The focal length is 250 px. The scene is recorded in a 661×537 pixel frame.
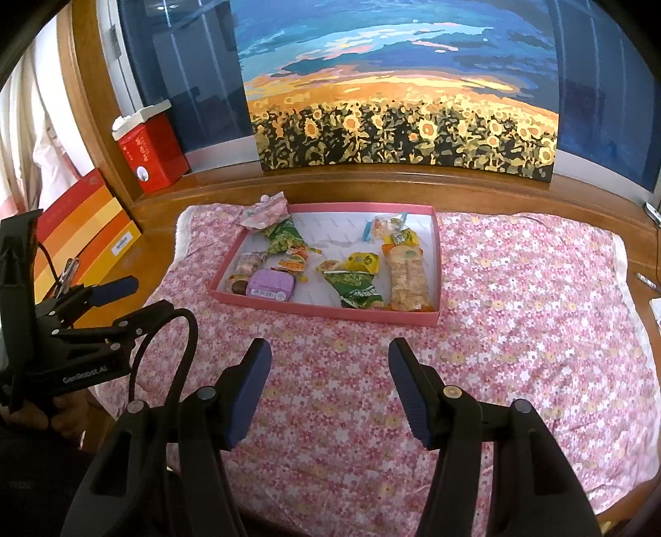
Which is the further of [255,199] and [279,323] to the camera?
[255,199]

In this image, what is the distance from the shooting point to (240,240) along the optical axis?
0.369m

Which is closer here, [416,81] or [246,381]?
[246,381]

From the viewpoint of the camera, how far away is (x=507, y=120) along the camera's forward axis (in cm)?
24.5

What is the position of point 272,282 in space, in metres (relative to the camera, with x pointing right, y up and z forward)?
(-0.072, -0.007, 0.305)

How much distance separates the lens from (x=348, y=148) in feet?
1.147

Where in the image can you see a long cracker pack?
(407, 279)

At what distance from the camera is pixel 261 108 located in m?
0.330

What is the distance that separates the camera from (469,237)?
31.1 centimetres

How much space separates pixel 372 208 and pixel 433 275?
14.0cm

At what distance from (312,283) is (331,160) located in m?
0.200

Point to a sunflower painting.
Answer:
[405, 132]

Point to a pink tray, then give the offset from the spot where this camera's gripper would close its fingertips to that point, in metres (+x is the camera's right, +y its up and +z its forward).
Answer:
(331, 312), offset (-0.001, 0.000, 0.136)

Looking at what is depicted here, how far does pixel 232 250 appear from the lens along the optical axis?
352mm

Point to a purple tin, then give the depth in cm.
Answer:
(271,283), 30.4 cm

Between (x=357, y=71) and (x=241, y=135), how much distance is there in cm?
31.6

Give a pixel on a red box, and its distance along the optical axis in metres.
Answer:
(151, 155), 0.439 metres

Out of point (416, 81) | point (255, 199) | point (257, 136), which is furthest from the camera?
point (255, 199)

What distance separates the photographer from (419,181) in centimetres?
32.6

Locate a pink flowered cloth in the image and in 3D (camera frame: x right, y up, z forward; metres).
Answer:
(517, 331), at (0.207, -0.060, 0.224)

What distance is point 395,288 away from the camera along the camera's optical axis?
0.269 metres

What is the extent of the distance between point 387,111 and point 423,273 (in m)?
0.231

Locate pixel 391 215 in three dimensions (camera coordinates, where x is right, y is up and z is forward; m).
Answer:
(0.085, 0.087, 0.345)
